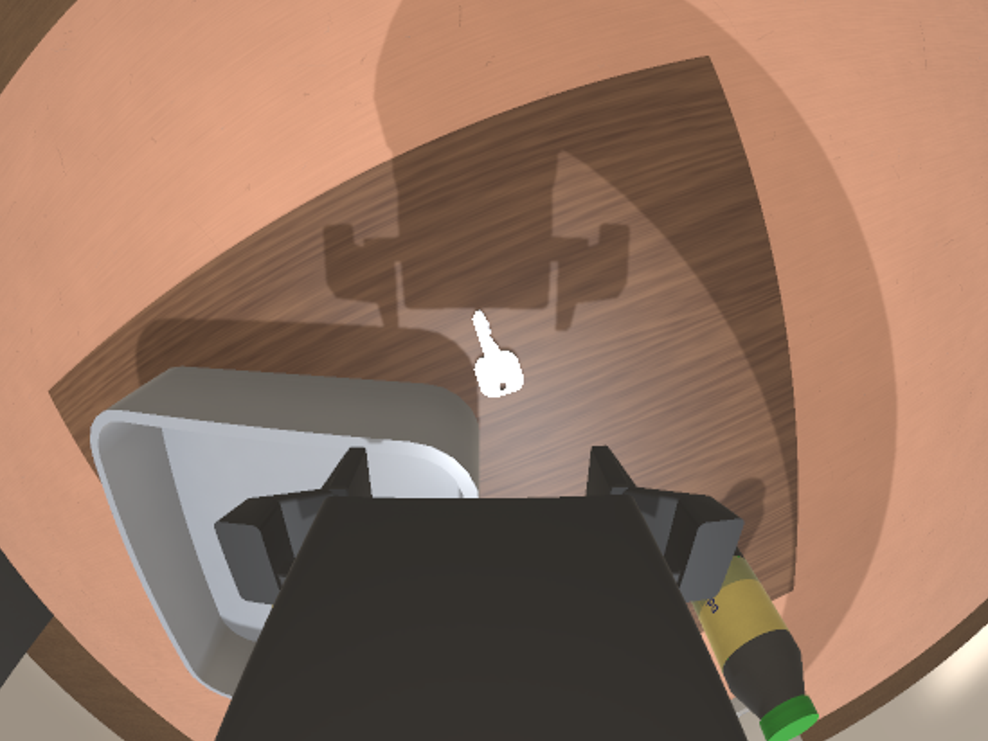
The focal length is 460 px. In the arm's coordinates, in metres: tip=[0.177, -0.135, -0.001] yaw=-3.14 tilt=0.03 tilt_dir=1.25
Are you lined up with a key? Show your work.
Key: at (495, 364)
Where the gripper would land: (479, 385)
Offset right in the image: about 0.008 m
Offset up in the image: about 0.011 m
Image right, in the arm's axes = (cos(yaw), sin(yaw)) = (cos(-3.14), sin(-3.14)) = (-1.000, -0.002)
Image up, in the arm's axes = (-sin(yaw), cos(yaw)) = (0.002, -1.000)
Move = offset right * image right + offset up * image up = 0.008 * (-1.000, -0.002) + 0.011 * (0.002, -1.000) = (-0.008, -0.011) m
New position = tip + move = (0.177, -0.135) + (-0.008, -0.011) = (0.169, -0.146) m
Length of the move = sqrt((-0.008)^2 + (-0.011)^2) = 0.014 m
Lined up (within 0.02 m)? 0.014 < 0.02, so yes
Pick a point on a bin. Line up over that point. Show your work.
Bin: at (216, 473)
Where the gripper would land: (479, 385)
Offset right in the image: about -0.157 m
Offset up in the image: about -0.056 m
Image right, in the arm's axes = (cos(yaw), sin(yaw)) = (cos(-3.14), sin(-3.14)) = (-1.000, -0.002)
Image up, in the arm's axes = (-sin(yaw), cos(yaw)) = (0.002, -1.000)
Move = offset right * image right + offset up * image up = -0.157 * (-1.000, -0.002) + (-0.056) * (0.002, -1.000) = (0.157, 0.056) m
New position = tip + move = (0.177, -0.135) + (0.157, 0.056) = (0.334, -0.079) m
Length of the move = sqrt(0.157^2 + 0.056^2) = 0.167 m
Lined up already (within 0.02 m)? 0.167 >= 0.02, so no
